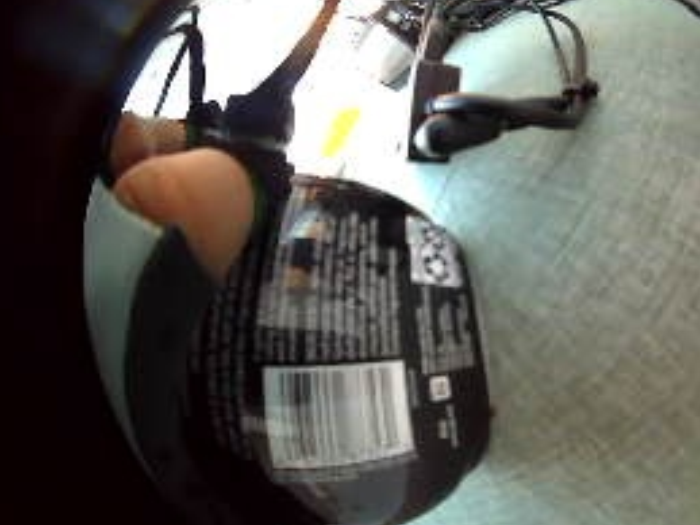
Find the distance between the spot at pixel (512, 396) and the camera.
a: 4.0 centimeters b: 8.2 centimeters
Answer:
a
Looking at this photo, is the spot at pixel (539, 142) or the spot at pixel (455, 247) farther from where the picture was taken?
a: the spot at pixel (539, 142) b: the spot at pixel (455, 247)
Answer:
b
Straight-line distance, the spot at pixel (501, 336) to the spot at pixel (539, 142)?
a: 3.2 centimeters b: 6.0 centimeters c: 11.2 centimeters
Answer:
b
